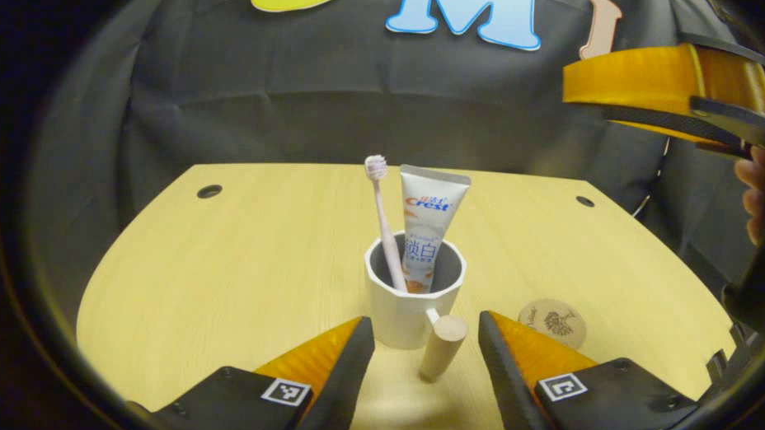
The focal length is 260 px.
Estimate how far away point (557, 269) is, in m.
0.373
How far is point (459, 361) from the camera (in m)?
0.222
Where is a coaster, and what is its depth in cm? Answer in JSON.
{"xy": [549, 316], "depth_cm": 27.8}
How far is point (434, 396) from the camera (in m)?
0.182
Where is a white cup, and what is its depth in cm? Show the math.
Position in the image: (399, 308)
Opposite edges: (368, 293), (456, 295)
Size in the image = √((456 − 368)² + (295 − 293)²) = 88 px
Real size ≈ 6.8 cm
Distance = focal length × real size ÷ size in the image = 260 × 6.8 ÷ 88 = 20.1 cm
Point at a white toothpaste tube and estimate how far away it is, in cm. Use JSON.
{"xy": [432, 189], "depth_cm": 18.8}
